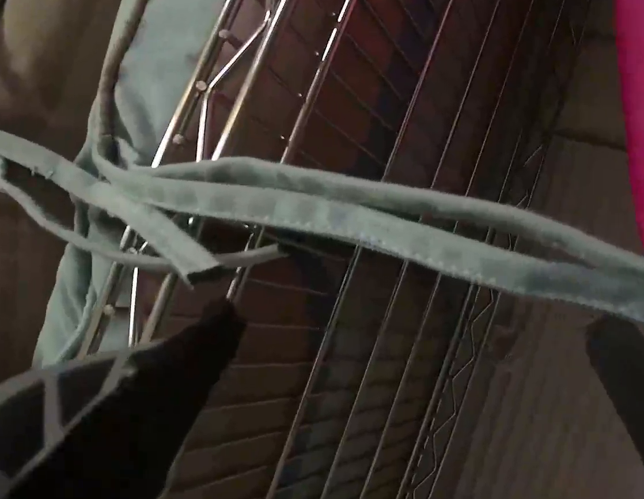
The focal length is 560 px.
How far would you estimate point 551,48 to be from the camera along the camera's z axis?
1.789 ft

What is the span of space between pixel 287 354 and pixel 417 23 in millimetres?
194

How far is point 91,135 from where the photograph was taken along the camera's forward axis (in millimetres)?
245

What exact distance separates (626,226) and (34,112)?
621 mm

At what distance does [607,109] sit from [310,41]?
0.557 meters

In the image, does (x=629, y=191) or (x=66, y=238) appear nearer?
(x=66, y=238)

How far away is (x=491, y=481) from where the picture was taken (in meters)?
0.686

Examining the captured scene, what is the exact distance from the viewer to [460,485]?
70.5 cm

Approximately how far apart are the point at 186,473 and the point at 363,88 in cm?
19.7

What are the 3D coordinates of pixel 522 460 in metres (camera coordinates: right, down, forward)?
(0.239, 0.262, 0.670)

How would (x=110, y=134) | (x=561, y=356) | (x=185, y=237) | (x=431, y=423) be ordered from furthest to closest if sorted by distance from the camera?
(x=561, y=356), (x=431, y=423), (x=110, y=134), (x=185, y=237)

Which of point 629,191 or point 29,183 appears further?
point 629,191

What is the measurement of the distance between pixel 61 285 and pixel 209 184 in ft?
0.428

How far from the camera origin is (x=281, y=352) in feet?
0.972

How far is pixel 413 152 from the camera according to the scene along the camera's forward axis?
0.349m

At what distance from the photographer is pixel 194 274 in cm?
15.6

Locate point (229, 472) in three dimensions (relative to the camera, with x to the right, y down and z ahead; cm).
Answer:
(-4.7, 11.1, 28.9)

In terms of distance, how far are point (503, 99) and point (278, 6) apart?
33.4 cm

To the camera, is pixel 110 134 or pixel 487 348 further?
pixel 487 348

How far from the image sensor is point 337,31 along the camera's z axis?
239 millimetres

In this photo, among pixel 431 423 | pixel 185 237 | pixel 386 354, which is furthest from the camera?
pixel 431 423

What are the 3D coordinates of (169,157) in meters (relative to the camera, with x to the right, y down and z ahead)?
(-0.053, -0.030, 0.195)

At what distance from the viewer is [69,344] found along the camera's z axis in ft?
0.814
